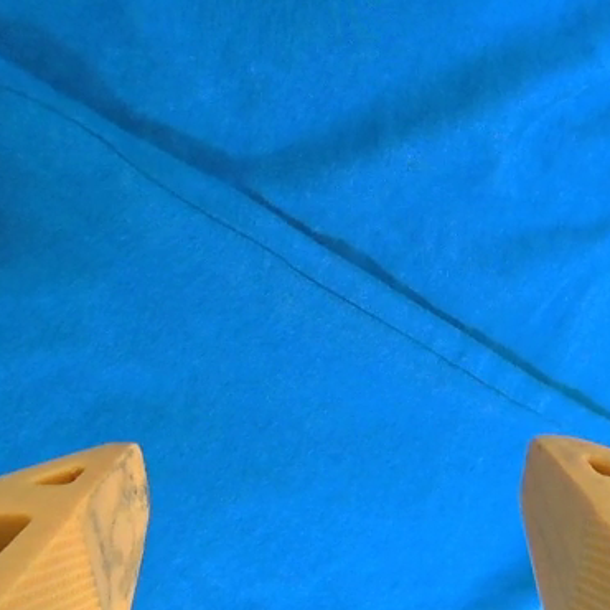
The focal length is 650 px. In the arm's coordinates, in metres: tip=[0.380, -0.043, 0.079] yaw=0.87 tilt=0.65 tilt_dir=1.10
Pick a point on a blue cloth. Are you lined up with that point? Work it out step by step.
Blue cloth: pixel (322, 168)
Where the gripper would land, going straight down: (160, 322)
Offset right in the picture ≈ 0.044 m
Offset up in the picture ≈ 0.029 m
Picture right, in the arm's axes = (cos(yaw), sin(yaw)) = (cos(0.87), sin(0.87)) = (0.645, 0.764)
Picture up, in the arm's axes = (-sin(yaw), cos(yaw)) = (-0.764, 0.645)
Move = offset right × picture right + offset up × picture up = 0.044 × (0.645, 0.764) + 0.029 × (-0.764, 0.645) = (0.006, 0.052) m
Goal = tip + move = (0.380, -0.043) + (0.006, 0.052) = (0.386, 0.009) m
Length of the move = √(0.006² + 0.052²) = 0.052 m
Lined up (within 0.02 m)? 0.052 ≥ 0.02, so no
